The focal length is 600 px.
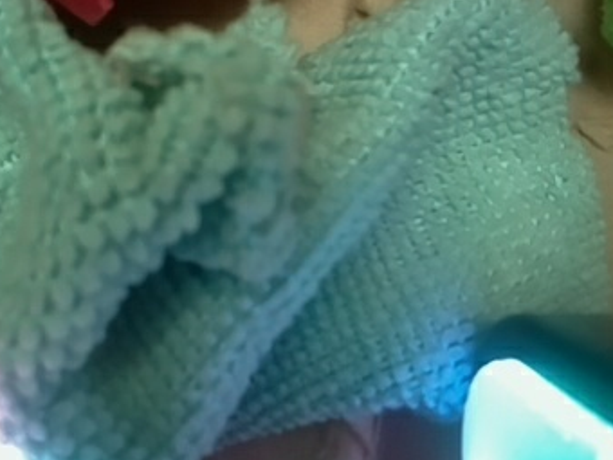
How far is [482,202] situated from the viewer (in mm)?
79

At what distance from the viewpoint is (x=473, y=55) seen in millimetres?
75

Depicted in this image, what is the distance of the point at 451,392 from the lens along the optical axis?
3.19 inches

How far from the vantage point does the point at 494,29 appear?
0.249 ft

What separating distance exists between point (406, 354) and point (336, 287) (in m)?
0.012

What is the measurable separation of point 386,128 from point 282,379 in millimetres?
32

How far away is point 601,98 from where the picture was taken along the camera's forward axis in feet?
0.312

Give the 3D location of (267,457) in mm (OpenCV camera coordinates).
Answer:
(-5, 33, 89)

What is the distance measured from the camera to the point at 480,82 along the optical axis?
7.7cm

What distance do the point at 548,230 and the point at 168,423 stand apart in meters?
0.054

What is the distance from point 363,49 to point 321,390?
4.2cm

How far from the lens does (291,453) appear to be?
89 mm

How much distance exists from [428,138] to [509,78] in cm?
1.5

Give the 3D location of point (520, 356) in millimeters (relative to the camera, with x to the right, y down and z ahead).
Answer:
(24, 14, 71)

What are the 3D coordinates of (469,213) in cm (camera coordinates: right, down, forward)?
(2.1, -0.2, 7.8)

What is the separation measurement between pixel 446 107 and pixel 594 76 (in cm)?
3.5

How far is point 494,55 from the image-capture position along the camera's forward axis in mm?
77

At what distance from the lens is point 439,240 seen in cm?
7.7
